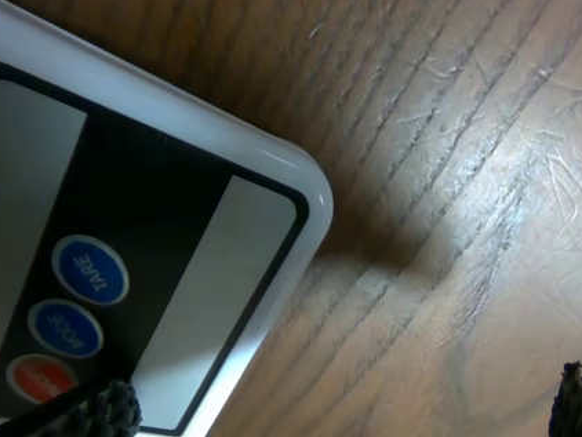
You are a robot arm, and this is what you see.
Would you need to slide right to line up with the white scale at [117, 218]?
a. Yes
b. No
b.
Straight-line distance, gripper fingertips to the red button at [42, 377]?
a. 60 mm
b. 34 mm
a.
